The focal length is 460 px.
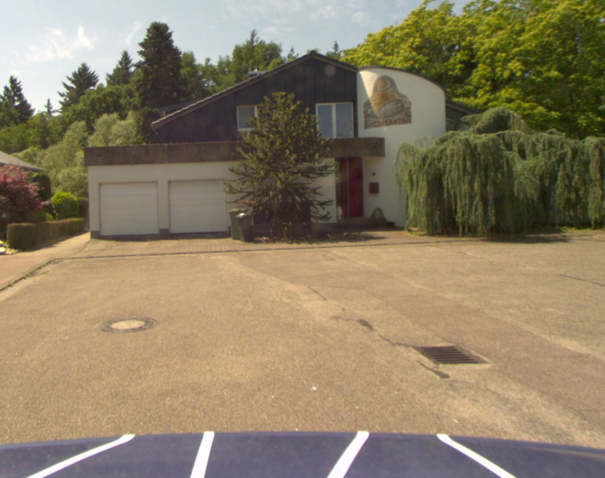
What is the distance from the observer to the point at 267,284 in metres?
9.15

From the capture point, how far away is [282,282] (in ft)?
30.1

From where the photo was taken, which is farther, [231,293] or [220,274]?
[220,274]

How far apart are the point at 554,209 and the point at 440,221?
16.1 feet

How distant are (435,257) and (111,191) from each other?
11.7m

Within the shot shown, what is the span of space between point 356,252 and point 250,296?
607 centimetres

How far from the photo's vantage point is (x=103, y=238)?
658 inches

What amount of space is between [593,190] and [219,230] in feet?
40.8

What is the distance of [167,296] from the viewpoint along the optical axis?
7.84m

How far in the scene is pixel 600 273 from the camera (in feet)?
32.7

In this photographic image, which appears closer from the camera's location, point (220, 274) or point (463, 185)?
point (220, 274)

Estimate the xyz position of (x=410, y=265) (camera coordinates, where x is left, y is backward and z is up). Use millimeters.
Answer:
(-2284, -11143, -572)

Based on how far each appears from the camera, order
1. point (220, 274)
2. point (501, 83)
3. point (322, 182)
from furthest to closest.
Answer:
1. point (501, 83)
2. point (322, 182)
3. point (220, 274)

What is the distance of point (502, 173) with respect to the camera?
1443 cm

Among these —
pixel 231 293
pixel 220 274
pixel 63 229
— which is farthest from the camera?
pixel 63 229

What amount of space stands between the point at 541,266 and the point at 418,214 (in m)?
5.60

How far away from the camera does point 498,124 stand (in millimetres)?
19017

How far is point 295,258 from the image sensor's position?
12.5 meters

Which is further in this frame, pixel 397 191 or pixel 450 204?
pixel 397 191

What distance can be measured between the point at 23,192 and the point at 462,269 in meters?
15.2

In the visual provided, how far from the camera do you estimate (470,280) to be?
9515 millimetres

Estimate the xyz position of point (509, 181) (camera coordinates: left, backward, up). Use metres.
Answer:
(-5.65, -14.39, 1.68)

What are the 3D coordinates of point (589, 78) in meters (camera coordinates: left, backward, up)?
(-21.76, -40.36, 12.74)
